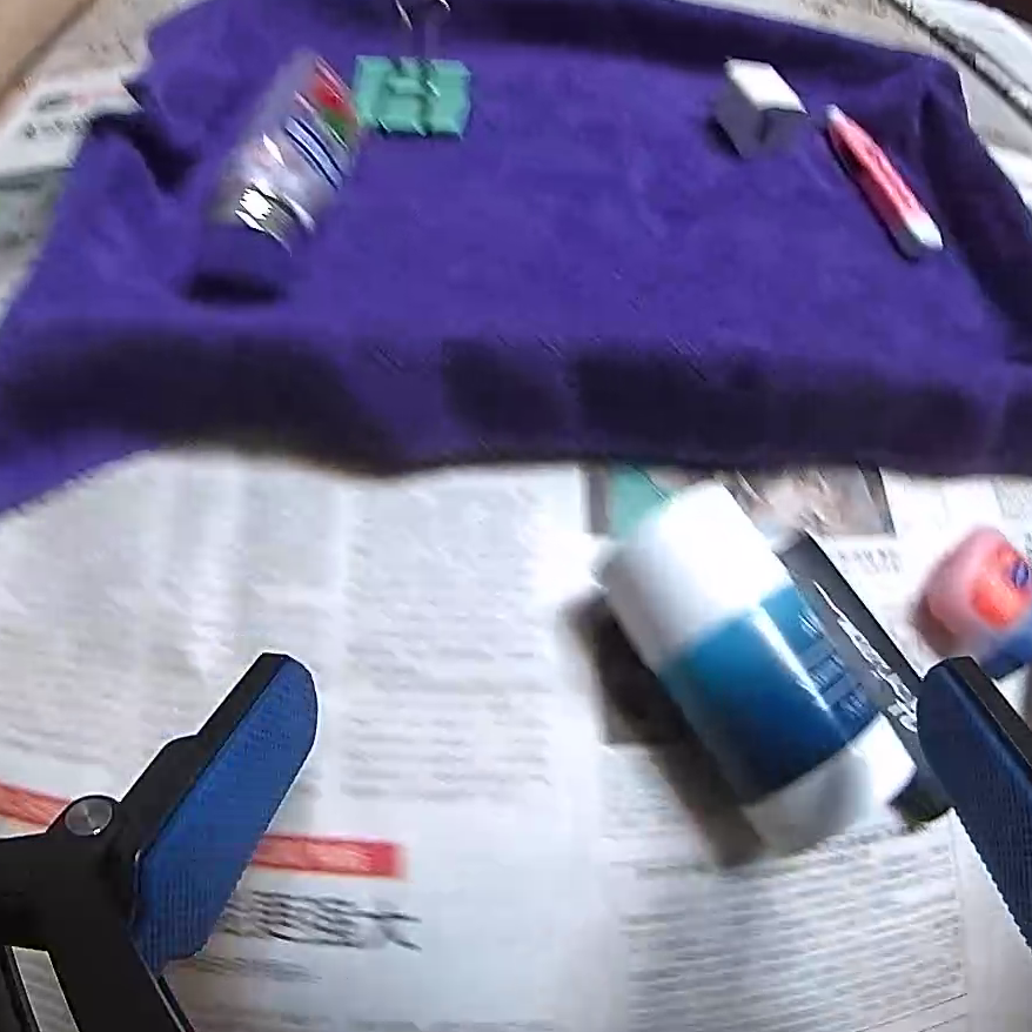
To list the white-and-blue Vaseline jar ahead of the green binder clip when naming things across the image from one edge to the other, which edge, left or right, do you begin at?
right

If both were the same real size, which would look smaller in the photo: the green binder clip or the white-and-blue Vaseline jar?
the green binder clip

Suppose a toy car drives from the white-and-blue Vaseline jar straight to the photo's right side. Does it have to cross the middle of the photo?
no

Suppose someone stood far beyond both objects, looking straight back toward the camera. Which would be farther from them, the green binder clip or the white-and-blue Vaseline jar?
the white-and-blue Vaseline jar

